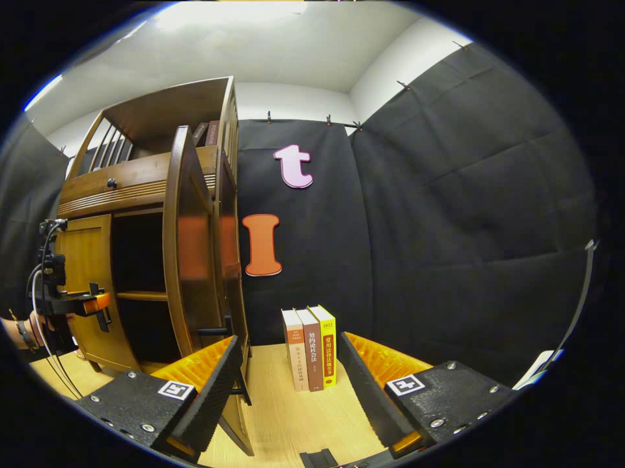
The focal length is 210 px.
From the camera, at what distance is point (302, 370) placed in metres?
0.478

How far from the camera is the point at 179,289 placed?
132 millimetres

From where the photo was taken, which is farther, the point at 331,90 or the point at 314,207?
the point at 331,90

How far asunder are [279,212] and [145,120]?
0.886 metres

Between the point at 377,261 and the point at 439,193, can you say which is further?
the point at 377,261

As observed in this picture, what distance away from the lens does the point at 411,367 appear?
8.4 centimetres

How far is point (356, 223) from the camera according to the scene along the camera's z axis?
1.121 m

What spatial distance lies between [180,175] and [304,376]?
636 millimetres

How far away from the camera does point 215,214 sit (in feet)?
1.389

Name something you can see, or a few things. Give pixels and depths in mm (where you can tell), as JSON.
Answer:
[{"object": "shoe cabinet", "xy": [142, 188], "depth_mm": 376}, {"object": "pale wooden worktop", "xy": [291, 416]}, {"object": "white ceiling", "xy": [259, 45]}]

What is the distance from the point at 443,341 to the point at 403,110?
1.256 metres

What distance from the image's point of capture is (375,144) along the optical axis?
1119mm

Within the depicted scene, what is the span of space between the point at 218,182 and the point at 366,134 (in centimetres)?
112.8

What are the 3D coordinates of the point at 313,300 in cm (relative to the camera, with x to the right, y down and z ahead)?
(1.1, 38.2, 100.2)

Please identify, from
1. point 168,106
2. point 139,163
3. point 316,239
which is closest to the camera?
point 139,163

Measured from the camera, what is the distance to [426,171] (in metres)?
0.791

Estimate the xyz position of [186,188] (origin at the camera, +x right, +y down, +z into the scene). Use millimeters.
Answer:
(-123, -52, 174)

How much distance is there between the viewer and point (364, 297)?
1.060 m
